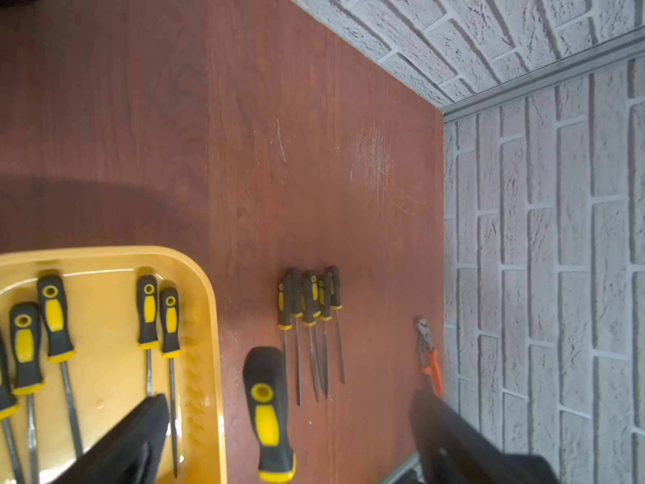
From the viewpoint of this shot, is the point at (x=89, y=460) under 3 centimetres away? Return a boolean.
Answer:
False
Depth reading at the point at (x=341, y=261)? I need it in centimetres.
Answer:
42.9
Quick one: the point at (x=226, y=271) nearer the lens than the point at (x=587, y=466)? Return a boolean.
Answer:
True
